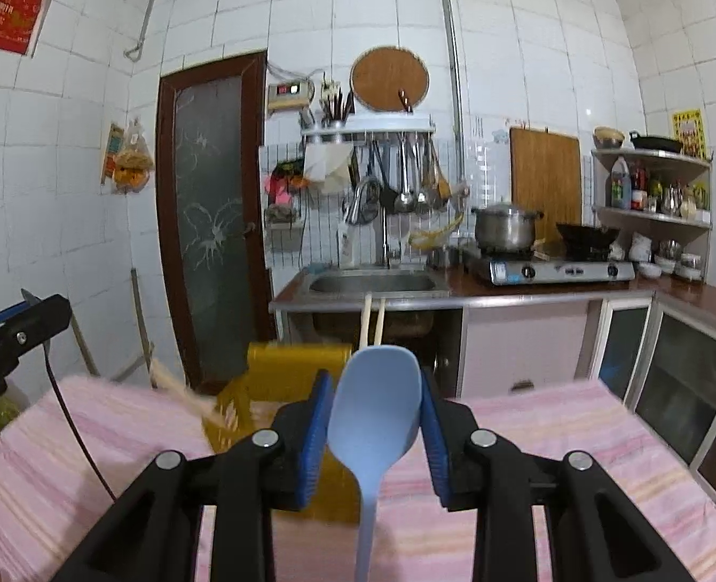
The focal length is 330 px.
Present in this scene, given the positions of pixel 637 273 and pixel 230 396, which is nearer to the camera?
pixel 230 396

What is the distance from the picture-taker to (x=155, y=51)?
1267 mm

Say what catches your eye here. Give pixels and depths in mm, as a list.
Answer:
- light blue plastic spoon (379,410): 99 mm

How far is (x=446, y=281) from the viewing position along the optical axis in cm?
120.7

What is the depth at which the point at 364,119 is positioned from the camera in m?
1.346

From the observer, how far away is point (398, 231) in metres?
1.464

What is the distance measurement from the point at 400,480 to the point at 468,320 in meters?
0.784

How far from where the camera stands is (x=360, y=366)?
0.366 feet

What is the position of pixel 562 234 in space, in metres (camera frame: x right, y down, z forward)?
(0.894, -0.251, 1.232)

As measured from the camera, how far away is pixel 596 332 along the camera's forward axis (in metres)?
1.029

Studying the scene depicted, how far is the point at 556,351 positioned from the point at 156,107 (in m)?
2.302

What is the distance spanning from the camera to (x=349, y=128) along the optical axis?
133.2 cm

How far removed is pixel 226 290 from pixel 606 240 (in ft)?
6.045

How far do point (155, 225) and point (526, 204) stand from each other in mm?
1961

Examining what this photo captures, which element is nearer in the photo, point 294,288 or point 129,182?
point 294,288

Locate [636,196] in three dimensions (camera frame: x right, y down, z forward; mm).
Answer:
(1428, -494, 1191)

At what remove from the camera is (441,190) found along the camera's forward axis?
139.2 centimetres

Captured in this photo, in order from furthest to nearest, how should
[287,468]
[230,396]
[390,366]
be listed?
[230,396] > [390,366] > [287,468]
